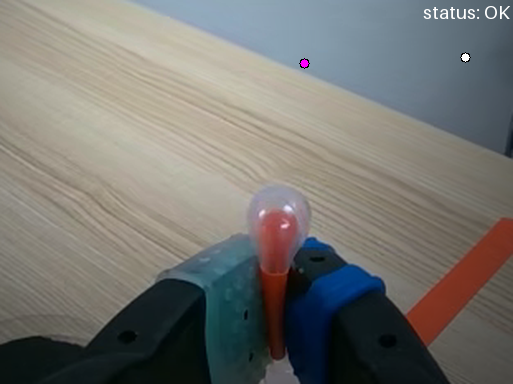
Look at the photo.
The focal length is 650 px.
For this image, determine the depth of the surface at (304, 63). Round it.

Approx. 111 centimeters.

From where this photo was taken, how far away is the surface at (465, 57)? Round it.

Approx. 103 centimeters.

